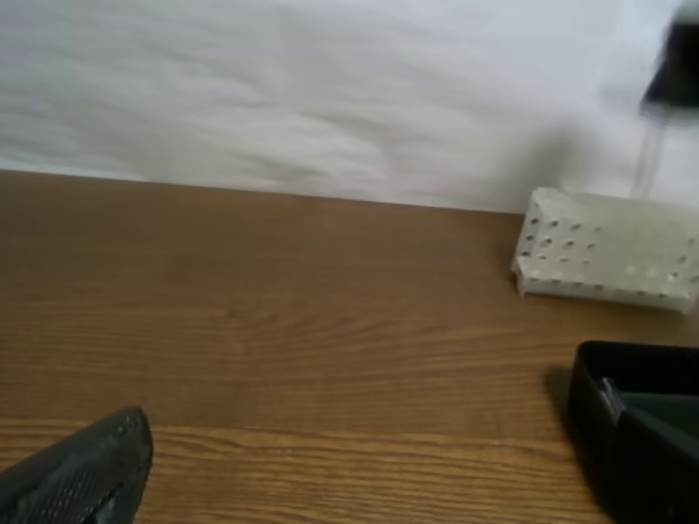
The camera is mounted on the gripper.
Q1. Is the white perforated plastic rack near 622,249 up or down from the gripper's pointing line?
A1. Down.

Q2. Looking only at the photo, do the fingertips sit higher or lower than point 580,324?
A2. Lower.

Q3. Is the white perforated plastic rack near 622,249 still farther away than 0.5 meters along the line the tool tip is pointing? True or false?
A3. False.

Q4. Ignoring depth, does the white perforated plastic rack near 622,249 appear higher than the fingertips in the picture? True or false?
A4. True.

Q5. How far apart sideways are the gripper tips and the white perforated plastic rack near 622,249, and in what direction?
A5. Right by 23.3 centimeters.

